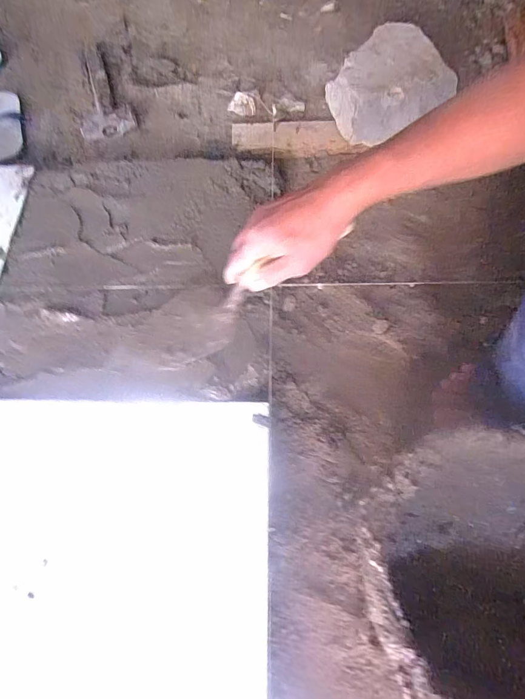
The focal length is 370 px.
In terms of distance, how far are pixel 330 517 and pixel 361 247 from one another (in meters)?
0.416

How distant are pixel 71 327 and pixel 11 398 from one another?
11.7 centimetres

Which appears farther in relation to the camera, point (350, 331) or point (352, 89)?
point (352, 89)

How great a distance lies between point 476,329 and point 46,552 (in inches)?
24.36

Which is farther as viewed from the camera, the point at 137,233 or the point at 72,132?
the point at 72,132

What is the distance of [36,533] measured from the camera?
1.375ft

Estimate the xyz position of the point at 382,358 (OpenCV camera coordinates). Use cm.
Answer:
(17.0, 1.3, 52.8)

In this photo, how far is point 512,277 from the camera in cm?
55.7

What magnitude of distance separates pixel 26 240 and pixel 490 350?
2.334ft

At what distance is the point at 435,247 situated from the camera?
621 millimetres

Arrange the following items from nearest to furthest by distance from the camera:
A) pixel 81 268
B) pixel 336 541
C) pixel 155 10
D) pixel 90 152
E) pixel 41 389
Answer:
1. pixel 336 541
2. pixel 41 389
3. pixel 81 268
4. pixel 90 152
5. pixel 155 10

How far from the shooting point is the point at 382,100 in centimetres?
62.6

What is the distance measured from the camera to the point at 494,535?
0.376m

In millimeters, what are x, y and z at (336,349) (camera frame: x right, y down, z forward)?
(104, 0, 529)

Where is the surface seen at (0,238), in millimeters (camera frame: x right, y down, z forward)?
(-405, -172, 579)

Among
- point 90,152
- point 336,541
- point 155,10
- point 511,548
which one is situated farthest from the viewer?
point 155,10

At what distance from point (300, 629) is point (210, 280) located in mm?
440

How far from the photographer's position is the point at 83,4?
0.982m

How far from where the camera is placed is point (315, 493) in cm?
44.9

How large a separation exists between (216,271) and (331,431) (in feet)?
0.910

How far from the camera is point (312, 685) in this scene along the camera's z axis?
37.7cm

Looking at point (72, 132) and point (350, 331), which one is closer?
point (350, 331)

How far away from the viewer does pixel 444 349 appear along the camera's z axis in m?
0.533
